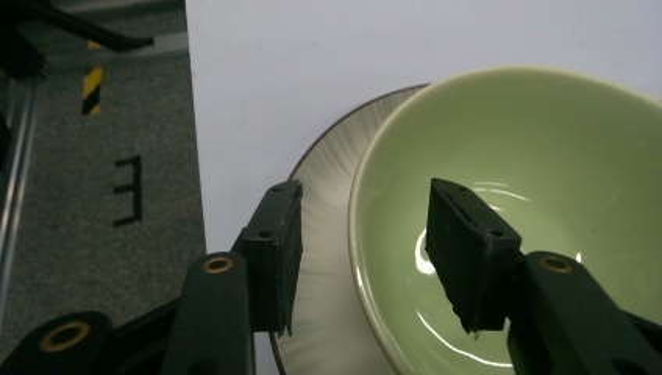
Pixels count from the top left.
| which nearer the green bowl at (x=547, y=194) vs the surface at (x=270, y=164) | green bowl at (x=547, y=194) |
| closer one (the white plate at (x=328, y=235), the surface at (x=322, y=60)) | white plate at (x=328, y=235) |
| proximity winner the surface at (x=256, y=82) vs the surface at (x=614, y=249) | surface at (x=614, y=249) |
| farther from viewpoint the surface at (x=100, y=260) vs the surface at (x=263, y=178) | surface at (x=100, y=260) |
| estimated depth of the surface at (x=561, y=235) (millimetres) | 154 |
